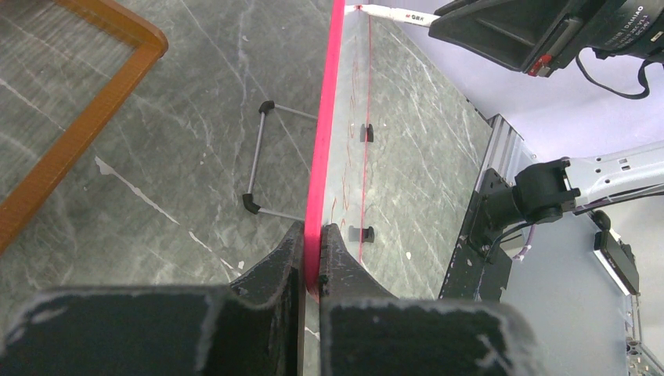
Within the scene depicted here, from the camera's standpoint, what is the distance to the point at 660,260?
36.81 inches

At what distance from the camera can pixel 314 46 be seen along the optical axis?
1.759 feet

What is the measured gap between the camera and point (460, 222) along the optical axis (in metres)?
0.575

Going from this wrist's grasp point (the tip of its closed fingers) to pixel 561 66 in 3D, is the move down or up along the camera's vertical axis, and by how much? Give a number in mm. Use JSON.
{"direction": "up", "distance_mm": 110}

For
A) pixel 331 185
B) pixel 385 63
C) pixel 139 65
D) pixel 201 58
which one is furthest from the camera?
pixel 385 63

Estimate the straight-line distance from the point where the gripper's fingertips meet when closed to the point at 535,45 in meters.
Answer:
0.227

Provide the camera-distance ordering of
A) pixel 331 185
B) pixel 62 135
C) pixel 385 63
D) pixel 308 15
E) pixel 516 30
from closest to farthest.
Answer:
pixel 331 185 → pixel 516 30 → pixel 62 135 → pixel 308 15 → pixel 385 63

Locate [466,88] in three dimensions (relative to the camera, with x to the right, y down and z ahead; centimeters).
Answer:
(31.3, -23.5, 77.9)

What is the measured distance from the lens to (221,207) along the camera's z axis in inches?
14.48

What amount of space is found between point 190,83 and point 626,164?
1.889 feet

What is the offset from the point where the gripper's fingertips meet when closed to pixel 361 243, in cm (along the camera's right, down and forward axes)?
(4.6, 5.3, 30.1)

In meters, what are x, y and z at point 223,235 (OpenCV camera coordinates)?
(-0.114, 0.048, 0.358)

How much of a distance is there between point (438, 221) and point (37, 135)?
0.514 m

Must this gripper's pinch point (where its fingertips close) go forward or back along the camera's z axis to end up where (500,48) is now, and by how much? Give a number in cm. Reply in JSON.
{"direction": "forward", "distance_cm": 11.7}

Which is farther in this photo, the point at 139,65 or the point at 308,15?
the point at 308,15

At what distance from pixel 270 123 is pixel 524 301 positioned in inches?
20.80

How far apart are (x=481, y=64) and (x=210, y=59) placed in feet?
1.864

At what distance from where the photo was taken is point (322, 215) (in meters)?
0.128

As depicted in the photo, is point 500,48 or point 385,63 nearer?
point 500,48

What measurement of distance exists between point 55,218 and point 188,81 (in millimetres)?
201

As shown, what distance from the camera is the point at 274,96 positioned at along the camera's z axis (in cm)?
45.7

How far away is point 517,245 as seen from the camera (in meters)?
0.624

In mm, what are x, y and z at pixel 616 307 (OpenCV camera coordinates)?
(653, 268, 763)

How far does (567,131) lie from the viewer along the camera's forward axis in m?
0.744

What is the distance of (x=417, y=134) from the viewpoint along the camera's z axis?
602 millimetres

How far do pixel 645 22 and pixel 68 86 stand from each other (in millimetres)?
481

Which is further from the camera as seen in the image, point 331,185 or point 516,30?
point 516,30
